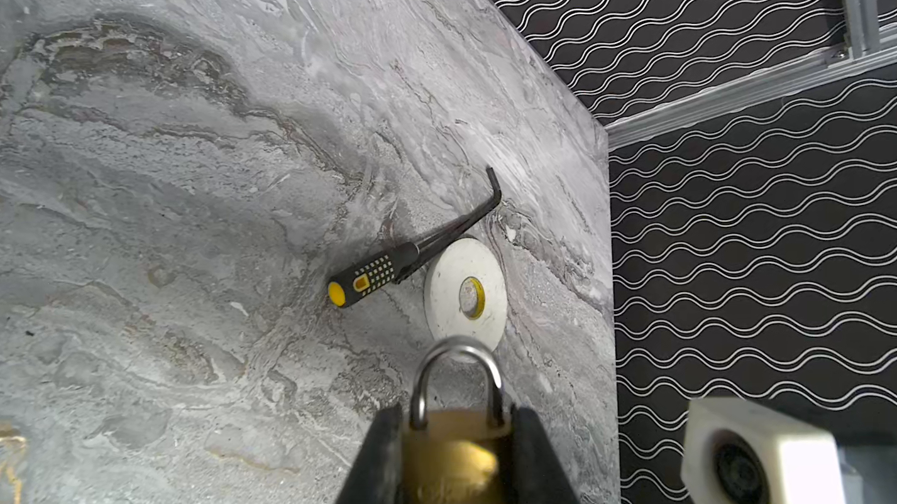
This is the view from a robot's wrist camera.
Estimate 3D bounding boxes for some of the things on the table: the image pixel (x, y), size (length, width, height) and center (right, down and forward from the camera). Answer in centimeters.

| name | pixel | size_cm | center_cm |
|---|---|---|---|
| black yellow hex key | [396, 263] | [20.7, 4.5, 2.8] | [-2.7, -1.3, 40.5] |

